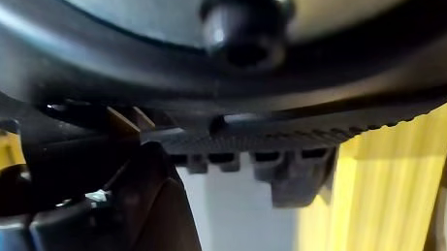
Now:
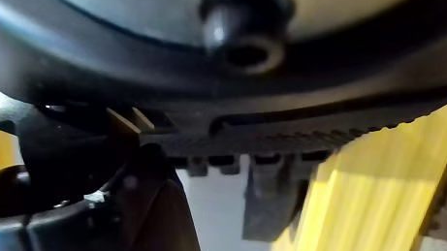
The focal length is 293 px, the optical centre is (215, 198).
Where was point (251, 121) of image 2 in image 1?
on the gripper
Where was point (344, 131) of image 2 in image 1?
on the gripper
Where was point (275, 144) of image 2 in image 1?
on the gripper
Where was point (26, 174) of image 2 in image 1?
on the gripper
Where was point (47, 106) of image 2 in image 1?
on the gripper
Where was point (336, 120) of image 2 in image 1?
on the gripper
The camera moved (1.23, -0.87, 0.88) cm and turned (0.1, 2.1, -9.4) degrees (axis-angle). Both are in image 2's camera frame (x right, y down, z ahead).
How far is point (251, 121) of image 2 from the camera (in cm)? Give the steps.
Match in image 1: it moves with the camera, so can't triangulate
Depth ≈ 7.2 cm
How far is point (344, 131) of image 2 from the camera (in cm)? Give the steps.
Match in image 1: it moves with the camera, so can't triangulate
Depth ≈ 7.6 cm
